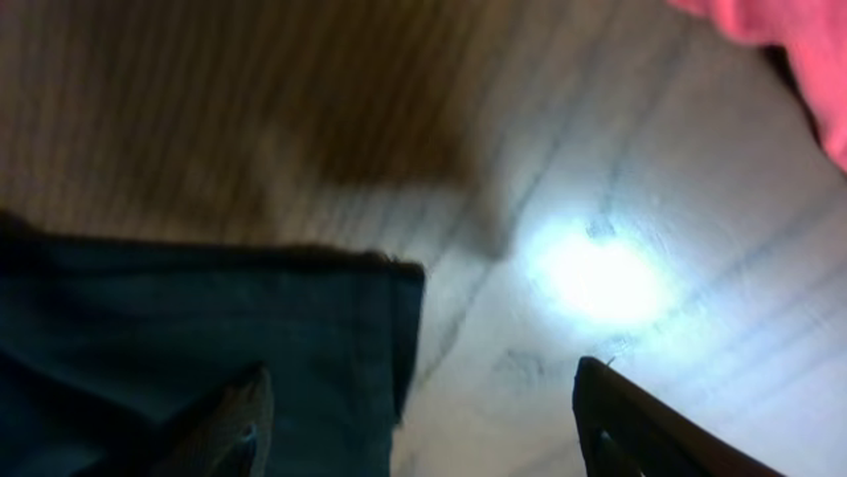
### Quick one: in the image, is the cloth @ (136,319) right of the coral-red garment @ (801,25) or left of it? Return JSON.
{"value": "left"}

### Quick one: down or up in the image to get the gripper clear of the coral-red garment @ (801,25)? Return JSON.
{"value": "down"}

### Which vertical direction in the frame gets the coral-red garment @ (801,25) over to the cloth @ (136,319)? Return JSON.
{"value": "down"}

